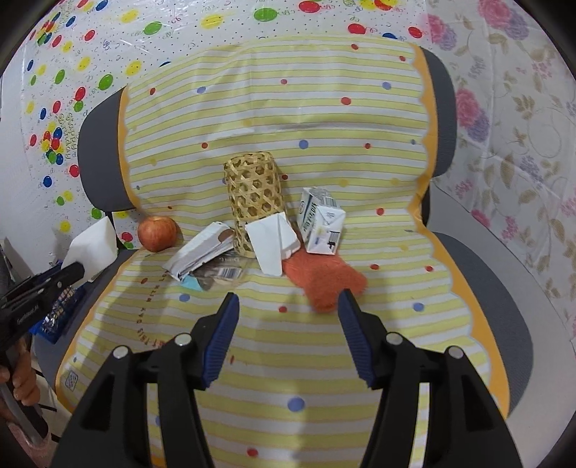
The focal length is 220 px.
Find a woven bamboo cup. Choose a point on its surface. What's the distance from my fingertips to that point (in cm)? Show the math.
Where the fingertips would meet: at (289, 304), depth ~ 12.9 cm
Woven bamboo cup: at (254, 196), depth ~ 27.2 cm
Forward = object depth - fingertip depth = 27.2 - 12.9 = 14.3 cm
Right of the fingertips ~ -4.2 cm
Down from the fingertips ~ -9.4 cm
Straight-line distance = sqrt(forward**2 + right**2 + down**2) = sqrt(14.3**2 + (-4.2)**2 + (-9.4)**2) = 17.6 cm
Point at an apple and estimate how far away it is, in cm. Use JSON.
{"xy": [157, 233], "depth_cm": 36.1}
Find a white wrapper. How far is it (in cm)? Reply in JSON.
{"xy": [202, 252], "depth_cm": 30.4}
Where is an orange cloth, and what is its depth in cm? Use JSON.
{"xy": [324, 281], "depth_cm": 25.2}
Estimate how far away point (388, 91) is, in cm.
25.7
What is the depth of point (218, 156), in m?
0.31
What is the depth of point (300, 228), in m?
0.35
